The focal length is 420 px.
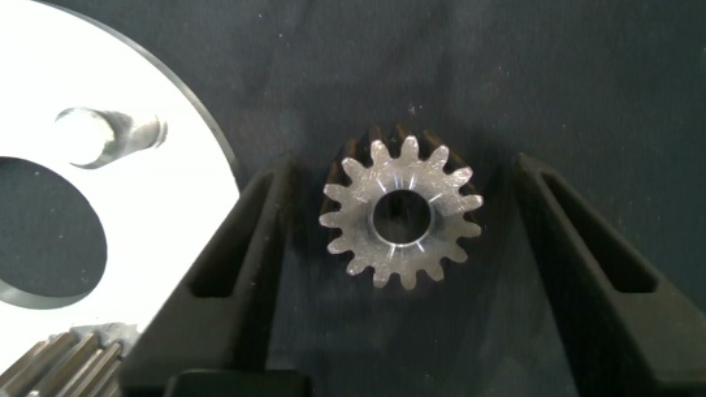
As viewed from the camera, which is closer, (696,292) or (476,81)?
(476,81)

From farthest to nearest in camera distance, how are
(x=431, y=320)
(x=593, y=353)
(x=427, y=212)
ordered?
(x=431, y=320)
(x=427, y=212)
(x=593, y=353)

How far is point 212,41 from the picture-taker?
11.9 centimetres

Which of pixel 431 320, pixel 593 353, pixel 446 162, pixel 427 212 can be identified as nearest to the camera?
pixel 593 353

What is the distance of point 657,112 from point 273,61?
11.5 cm

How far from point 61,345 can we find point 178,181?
0.066 m

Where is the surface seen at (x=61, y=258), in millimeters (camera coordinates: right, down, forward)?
(-95, 20, 141)

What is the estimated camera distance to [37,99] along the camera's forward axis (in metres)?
0.118

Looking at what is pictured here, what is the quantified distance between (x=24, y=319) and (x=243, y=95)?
0.339 feet

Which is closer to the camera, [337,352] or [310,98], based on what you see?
[310,98]

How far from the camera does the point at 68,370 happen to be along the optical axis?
0.419 feet

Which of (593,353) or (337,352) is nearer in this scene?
(593,353)

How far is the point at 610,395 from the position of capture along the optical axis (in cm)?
7.4

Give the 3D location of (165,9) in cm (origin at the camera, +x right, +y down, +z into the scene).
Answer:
(-5.2, -5.2, 11.6)

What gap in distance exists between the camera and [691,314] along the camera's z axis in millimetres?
72

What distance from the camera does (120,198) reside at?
12.6 centimetres

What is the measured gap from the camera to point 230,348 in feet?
0.226

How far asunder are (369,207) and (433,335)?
67 mm

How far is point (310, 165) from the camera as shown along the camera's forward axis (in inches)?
5.12

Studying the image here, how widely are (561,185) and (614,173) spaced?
40 mm

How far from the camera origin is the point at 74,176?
12.5 cm

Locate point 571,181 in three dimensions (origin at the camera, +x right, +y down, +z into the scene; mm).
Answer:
(68, -5, 130)

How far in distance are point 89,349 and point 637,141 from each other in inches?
7.14
